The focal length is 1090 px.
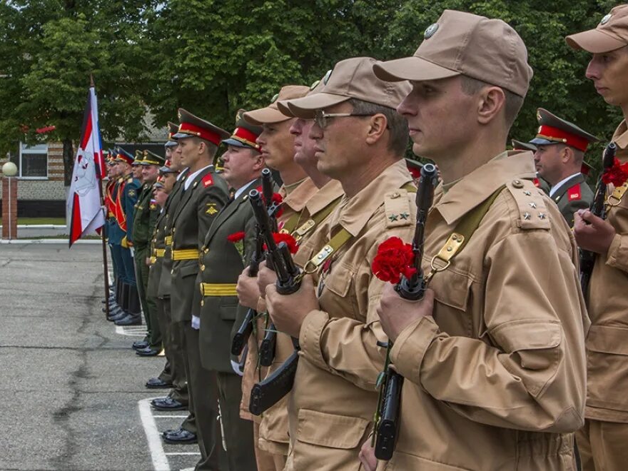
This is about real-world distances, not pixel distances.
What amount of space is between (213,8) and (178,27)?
1642 millimetres

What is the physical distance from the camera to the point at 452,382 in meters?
2.59

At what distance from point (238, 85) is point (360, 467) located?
1338 inches

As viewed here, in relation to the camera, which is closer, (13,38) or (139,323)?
(139,323)

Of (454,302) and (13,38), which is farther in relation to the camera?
(13,38)

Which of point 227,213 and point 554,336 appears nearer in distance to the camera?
point 554,336

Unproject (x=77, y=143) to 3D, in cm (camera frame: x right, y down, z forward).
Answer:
(-863, -337, 3988)

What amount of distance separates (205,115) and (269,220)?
3397cm

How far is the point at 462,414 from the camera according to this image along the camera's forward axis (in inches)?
103

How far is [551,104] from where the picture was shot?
30.8 m

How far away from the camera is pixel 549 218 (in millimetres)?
2683

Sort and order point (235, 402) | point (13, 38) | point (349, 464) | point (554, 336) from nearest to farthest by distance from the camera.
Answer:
point (554, 336)
point (349, 464)
point (235, 402)
point (13, 38)

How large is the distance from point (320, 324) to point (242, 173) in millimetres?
3434

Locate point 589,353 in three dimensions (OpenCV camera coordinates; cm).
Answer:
(109, 47, 432)

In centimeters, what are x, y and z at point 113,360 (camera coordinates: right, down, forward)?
(-227, 141, 1238)

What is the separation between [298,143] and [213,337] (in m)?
2.22

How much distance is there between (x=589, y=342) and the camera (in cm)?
432

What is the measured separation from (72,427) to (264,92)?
26.4 metres

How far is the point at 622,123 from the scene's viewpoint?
4572 millimetres

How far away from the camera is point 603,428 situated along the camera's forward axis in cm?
432

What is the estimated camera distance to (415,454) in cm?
273

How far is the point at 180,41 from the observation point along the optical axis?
122ft

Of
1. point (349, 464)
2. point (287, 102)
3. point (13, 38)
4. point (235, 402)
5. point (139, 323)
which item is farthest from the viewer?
point (13, 38)
